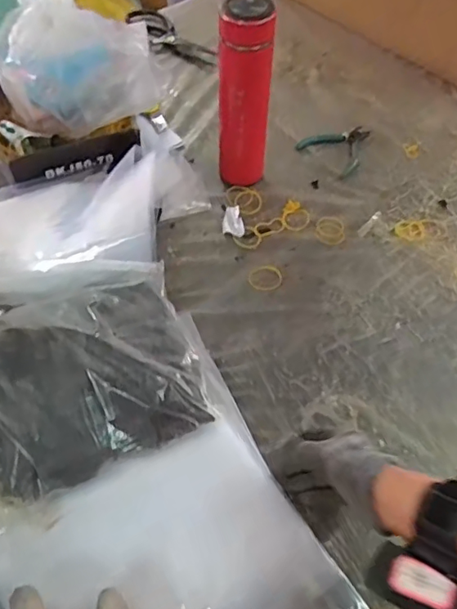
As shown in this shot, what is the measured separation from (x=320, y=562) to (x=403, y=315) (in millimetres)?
308

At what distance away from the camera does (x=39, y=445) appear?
492 mm

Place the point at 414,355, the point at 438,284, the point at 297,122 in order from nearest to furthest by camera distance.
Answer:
the point at 414,355 → the point at 438,284 → the point at 297,122

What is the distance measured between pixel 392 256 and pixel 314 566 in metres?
0.402

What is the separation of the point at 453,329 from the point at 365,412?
0.550ft

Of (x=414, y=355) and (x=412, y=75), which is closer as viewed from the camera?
(x=414, y=355)

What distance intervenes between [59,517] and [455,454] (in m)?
0.400

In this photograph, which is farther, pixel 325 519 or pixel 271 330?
pixel 271 330

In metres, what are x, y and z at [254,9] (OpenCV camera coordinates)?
(0.029, -0.325, 0.600)

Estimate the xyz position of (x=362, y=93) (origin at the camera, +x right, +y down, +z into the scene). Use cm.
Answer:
(22.8, -35.8, 91.8)

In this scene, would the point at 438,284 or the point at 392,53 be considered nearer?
the point at 438,284

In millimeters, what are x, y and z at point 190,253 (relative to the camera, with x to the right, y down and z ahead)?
(-50, -66, 698)

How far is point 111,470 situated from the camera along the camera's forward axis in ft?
1.703

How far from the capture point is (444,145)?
846 millimetres

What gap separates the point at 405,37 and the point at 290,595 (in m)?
0.931

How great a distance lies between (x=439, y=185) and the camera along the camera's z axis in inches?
31.02

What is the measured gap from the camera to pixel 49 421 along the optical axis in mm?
501

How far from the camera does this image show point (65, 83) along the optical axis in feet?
2.320

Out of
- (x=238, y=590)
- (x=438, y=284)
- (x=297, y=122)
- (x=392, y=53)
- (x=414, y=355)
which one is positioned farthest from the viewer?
(x=392, y=53)

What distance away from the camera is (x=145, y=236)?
0.659m

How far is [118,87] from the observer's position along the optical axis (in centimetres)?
71.1

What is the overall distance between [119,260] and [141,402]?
0.202m

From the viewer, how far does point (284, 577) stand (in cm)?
47.6
